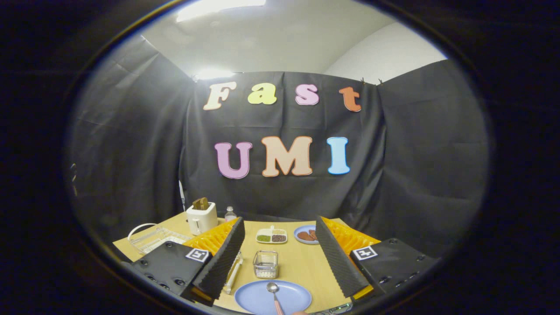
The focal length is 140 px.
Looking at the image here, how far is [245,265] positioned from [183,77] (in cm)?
159.5

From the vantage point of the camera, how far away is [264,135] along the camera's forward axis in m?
0.952

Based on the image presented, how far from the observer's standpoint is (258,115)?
3.137 ft

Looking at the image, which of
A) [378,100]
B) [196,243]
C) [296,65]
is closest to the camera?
[196,243]

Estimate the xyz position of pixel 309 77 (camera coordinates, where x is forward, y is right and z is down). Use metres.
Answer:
(0.955, 0.217, -0.802)

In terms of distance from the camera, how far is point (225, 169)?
951 millimetres

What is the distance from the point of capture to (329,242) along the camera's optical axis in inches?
3.75

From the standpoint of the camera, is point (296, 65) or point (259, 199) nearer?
point (259, 199)

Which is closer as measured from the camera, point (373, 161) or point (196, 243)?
point (196, 243)

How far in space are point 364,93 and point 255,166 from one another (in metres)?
1.120

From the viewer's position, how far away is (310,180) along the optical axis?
0.927m

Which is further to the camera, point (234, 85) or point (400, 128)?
point (234, 85)

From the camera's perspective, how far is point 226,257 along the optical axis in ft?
0.241

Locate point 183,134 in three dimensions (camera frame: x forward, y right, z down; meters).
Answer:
(0.939, -0.808, -0.265)

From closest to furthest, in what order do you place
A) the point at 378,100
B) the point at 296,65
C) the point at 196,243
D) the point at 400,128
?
the point at 196,243 < the point at 400,128 < the point at 378,100 < the point at 296,65

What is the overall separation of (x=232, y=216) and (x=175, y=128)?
35.10 inches

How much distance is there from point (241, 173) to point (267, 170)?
18.4cm

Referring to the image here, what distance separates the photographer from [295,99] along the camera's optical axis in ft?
3.121

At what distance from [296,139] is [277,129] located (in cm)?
15.6

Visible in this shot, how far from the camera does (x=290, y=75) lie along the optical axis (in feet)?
3.154

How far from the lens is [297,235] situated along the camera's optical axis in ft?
2.084

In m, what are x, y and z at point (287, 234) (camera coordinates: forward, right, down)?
(0.658, 0.027, 0.425)

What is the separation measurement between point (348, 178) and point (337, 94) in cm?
74.4
